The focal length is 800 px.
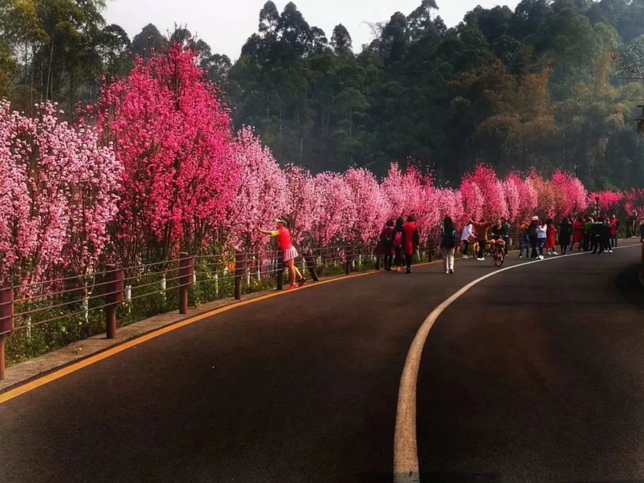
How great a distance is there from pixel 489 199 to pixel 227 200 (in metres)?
45.3

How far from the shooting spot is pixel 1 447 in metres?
5.96

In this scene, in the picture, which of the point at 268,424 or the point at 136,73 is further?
the point at 136,73

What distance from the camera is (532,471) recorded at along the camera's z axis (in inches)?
212

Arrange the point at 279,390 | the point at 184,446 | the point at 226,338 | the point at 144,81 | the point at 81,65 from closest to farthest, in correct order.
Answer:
the point at 184,446 < the point at 279,390 < the point at 226,338 < the point at 144,81 < the point at 81,65

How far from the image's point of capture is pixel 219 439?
6.18 m

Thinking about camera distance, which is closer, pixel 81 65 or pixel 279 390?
pixel 279 390

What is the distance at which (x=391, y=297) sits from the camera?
17.8 metres

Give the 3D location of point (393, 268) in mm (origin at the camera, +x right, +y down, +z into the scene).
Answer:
(2885, 1074, 32375)

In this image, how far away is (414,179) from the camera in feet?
170

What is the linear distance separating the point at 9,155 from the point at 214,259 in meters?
8.94

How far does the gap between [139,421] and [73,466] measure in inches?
49.5

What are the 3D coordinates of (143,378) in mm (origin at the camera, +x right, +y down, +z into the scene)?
(-1903, 1465, 8523)

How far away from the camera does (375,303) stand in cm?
1642

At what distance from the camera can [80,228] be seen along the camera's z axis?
55.8 feet

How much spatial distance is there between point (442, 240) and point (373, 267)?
7757 millimetres

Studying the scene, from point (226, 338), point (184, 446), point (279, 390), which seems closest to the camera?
point (184, 446)

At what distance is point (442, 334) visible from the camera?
11930 mm

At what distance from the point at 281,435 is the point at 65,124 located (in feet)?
36.9

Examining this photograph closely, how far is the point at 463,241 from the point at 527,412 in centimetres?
3524

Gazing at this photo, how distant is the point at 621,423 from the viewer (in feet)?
22.1

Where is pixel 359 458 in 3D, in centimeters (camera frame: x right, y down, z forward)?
(27, 153, 566)

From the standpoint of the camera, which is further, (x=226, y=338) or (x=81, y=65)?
(x=81, y=65)
